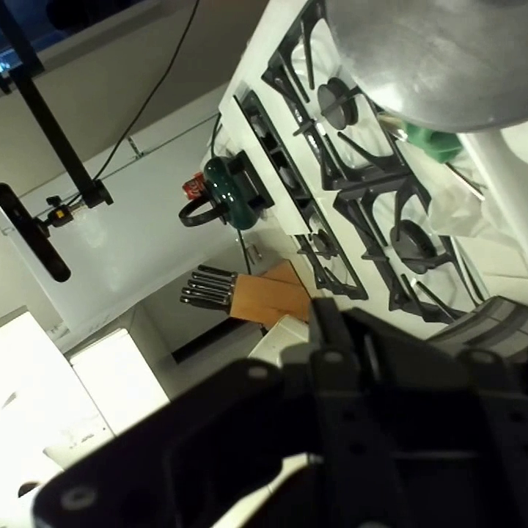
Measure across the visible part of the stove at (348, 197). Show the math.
Actual size ≈ 49.7 cm
Opposite edges: (256, 30), (415, 317)
Size in the image = √((415 − 256)² + (317 − 30)²) = 328 px
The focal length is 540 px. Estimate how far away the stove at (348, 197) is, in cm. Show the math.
Distance from the camera = focal length × actual size / size in the image = 540 × 49.7 / 328 = 81.8 cm
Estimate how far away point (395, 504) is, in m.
0.073
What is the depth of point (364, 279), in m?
0.971
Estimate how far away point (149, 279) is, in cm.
190.9
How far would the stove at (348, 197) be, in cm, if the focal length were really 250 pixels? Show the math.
Distance from the camera = focal length × actual size / size in the image = 250 × 49.7 / 328 = 37.9 cm
